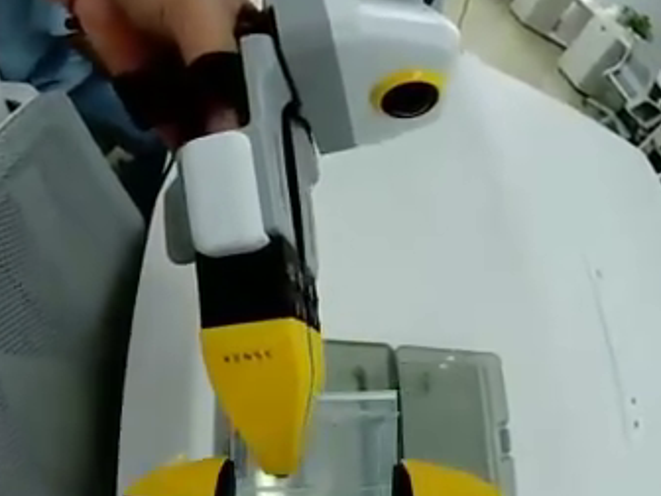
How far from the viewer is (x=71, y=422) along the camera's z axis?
9.02 inches

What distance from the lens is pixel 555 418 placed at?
0.37 meters

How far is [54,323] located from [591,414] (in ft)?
1.76

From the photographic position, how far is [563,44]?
3.76 metres

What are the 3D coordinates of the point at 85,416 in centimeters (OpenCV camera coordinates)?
(-17.6, 11.8, 24.3)

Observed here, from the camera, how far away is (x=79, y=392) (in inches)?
9.62

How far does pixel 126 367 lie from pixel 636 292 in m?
0.71

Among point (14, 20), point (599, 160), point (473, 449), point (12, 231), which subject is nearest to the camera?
point (12, 231)

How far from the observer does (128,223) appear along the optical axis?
315mm

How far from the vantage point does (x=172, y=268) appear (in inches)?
12.69

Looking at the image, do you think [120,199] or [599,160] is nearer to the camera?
[120,199]

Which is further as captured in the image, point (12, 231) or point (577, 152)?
point (577, 152)

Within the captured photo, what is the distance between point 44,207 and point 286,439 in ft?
0.73

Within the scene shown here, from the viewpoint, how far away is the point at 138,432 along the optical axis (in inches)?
9.75

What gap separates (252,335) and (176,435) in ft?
0.68

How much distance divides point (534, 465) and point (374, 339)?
0.21m

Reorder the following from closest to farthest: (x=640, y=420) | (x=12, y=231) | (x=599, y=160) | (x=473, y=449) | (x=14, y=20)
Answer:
(x=12, y=231) < (x=473, y=449) < (x=640, y=420) < (x=14, y=20) < (x=599, y=160)

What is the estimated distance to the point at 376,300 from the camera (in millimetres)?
372

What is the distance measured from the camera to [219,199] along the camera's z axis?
102 millimetres

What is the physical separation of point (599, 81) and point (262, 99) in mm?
4006

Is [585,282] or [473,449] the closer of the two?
[473,449]

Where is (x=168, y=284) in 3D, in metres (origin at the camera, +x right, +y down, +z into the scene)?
(-0.130, 0.028, 0.314)

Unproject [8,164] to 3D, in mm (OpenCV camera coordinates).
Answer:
(-186, -53, 186)
